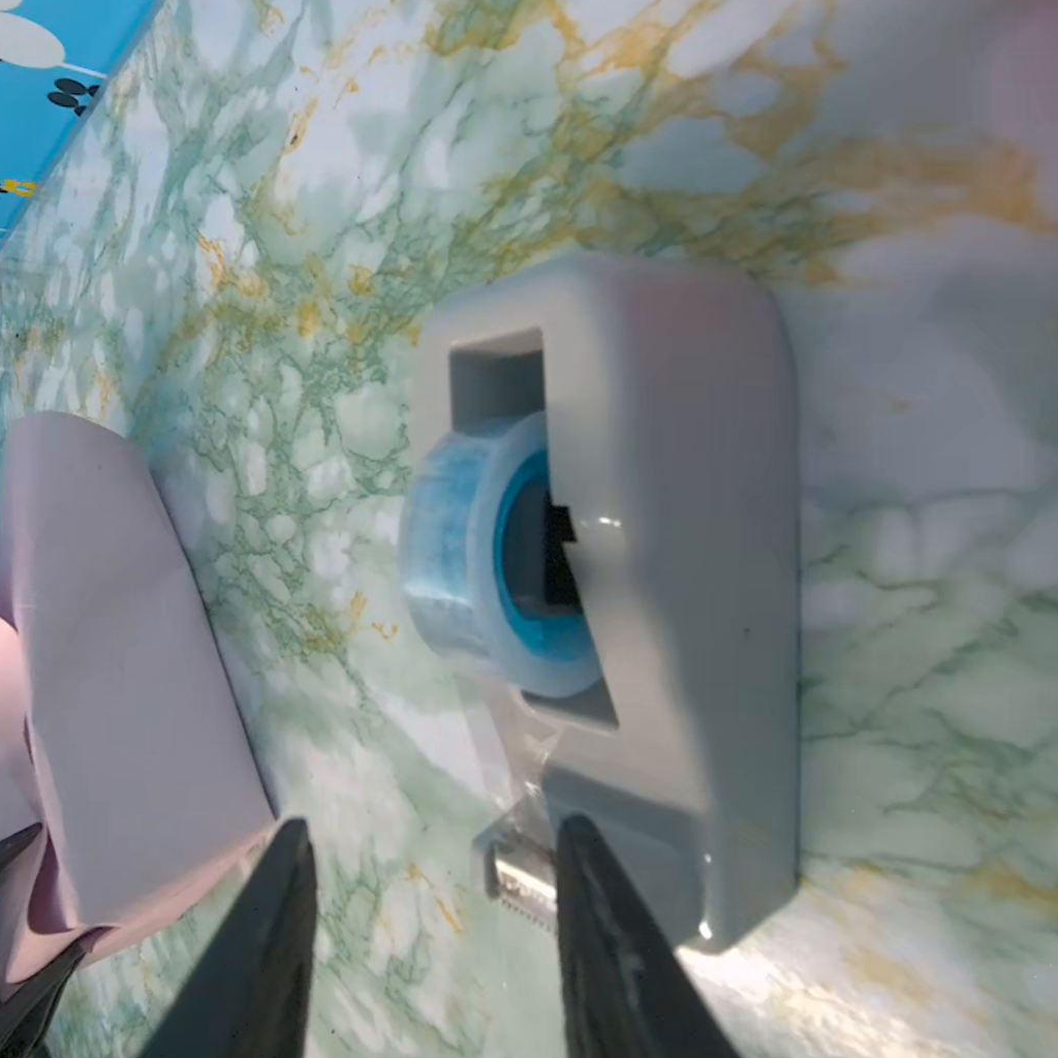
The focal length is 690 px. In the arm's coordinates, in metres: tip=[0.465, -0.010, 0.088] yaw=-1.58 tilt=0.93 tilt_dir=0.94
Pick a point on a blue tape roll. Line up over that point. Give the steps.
Blue tape roll: at (536, 650)
Where the gripper would land: (608, 760)
Offset right in the picture ≈ 0.001 m
Offset up in the picture ≈ 0.022 m
Picture right, in the arm's axes = (cos(yaw), sin(yaw)) = (cos(-1.58), sin(-1.58)) = (-0.009, -1.000)
Picture up, in the arm's axes = (-sin(yaw), cos(yaw)) = (1.000, -0.009)
Move = offset right × picture right + offset up × picture up = 0.001 × (-0.009, -1.000) + 0.022 × (1.000, -0.009) = (0.022, -0.001) m
Goal = tip + move = (0.465, -0.010) + (0.022, -0.001) = (0.487, -0.011) m
Length of the move = √(0.022² + (-0.001)²) = 0.022 m
Lined up to begin with (within 0.02 m)? 0.022 ≥ 0.02, so no
